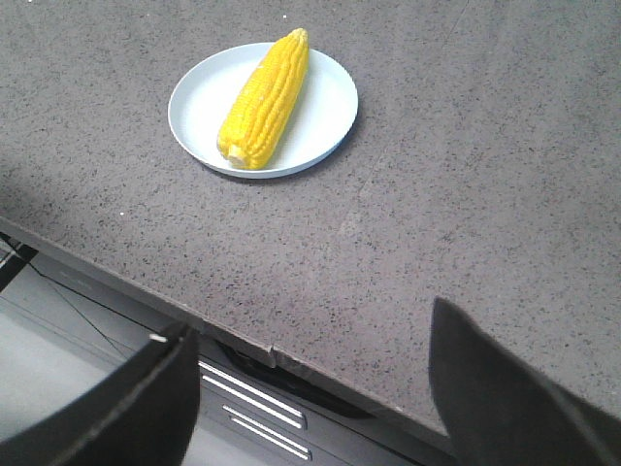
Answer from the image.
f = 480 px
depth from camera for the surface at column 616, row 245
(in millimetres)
approx. 383 mm
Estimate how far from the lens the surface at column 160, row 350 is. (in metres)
approx. 0.096 m
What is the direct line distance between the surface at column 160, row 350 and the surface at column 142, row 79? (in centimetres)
approx. 48.2 cm
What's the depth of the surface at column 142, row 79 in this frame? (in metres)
approx. 0.518 m
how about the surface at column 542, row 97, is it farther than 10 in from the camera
yes
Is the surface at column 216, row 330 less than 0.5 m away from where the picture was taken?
yes
